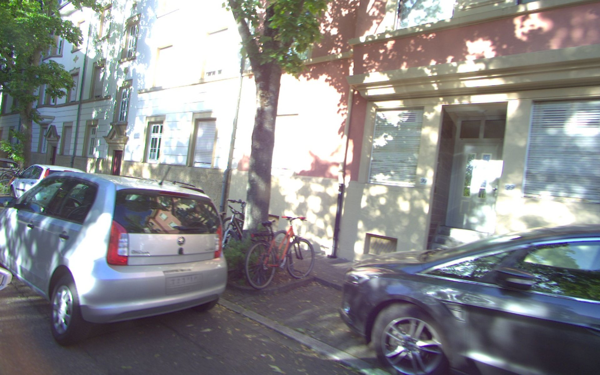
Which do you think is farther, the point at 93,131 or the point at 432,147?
the point at 93,131

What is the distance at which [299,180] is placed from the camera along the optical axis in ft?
27.8

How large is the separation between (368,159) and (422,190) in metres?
1.48

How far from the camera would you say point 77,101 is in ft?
59.7

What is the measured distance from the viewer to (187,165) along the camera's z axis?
11569mm

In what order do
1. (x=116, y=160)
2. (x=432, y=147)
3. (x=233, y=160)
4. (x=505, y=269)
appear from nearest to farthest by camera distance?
(x=505, y=269) < (x=432, y=147) < (x=233, y=160) < (x=116, y=160)

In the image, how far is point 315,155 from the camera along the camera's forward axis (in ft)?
27.1

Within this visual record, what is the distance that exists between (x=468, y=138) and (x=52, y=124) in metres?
24.3

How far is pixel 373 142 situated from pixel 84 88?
18.1 m

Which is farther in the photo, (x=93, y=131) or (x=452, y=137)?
(x=93, y=131)

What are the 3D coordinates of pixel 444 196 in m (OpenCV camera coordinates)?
(3.81, 0.02, 8.18)

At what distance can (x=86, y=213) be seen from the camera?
2.80 meters

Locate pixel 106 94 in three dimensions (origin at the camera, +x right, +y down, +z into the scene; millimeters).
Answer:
(-10127, -5080, 15986)

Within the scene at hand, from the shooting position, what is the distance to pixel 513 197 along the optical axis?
569 centimetres

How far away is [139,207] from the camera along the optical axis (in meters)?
2.85

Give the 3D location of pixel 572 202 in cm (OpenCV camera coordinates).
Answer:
(461, 11, 526)

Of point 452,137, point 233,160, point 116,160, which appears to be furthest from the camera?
point 116,160

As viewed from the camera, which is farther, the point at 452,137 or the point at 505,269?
the point at 452,137

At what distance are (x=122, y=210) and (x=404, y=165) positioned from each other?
19.2 feet

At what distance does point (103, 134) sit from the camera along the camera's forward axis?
15.8 meters

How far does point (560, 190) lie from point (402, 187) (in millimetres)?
2760

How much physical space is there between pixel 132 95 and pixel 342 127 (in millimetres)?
11493

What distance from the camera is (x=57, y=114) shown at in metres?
20.0
